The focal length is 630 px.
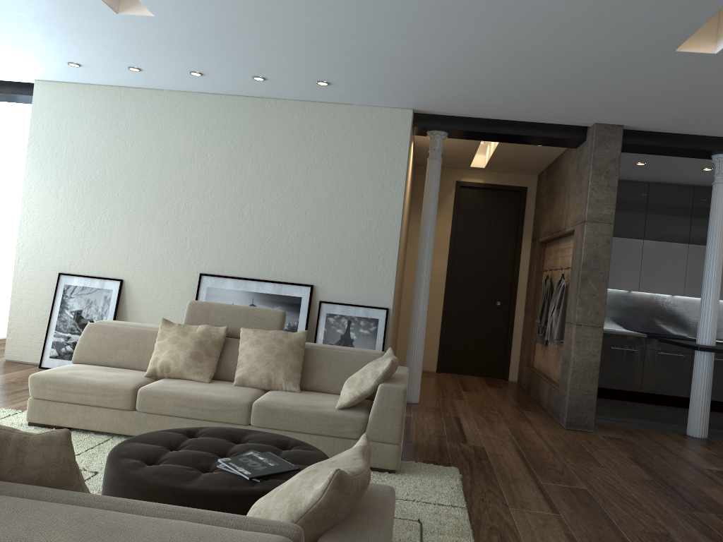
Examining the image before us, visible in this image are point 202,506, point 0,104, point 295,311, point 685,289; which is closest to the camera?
point 202,506

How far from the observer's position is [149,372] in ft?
14.8

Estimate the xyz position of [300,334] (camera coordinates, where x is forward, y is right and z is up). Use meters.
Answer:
(4.72, -0.46, -0.48)

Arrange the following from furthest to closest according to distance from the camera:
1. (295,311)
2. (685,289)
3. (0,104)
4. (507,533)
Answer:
(685,289), (0,104), (295,311), (507,533)

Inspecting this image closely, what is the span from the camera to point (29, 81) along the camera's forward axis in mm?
6747

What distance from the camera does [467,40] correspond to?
4.41 meters

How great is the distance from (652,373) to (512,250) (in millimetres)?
2486

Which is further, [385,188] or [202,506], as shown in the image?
[385,188]

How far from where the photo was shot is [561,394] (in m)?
6.33

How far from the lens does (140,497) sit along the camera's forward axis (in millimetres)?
2517

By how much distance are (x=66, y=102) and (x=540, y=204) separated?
598cm

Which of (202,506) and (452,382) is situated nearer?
(202,506)

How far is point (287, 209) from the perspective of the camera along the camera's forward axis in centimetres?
637

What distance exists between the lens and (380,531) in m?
1.67

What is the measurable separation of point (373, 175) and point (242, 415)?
3.04m

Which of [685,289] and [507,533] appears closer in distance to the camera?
[507,533]

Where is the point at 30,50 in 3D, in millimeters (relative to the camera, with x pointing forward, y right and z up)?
(5658, -2989, 1994)

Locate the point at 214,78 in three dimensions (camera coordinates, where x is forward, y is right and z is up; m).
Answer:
(5.94, -1.39, 1.83)

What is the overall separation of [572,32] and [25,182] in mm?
5592

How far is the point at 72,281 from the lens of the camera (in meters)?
6.53

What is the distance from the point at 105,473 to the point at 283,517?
148cm

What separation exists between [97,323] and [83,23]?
7.66ft

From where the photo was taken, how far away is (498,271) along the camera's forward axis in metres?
9.13
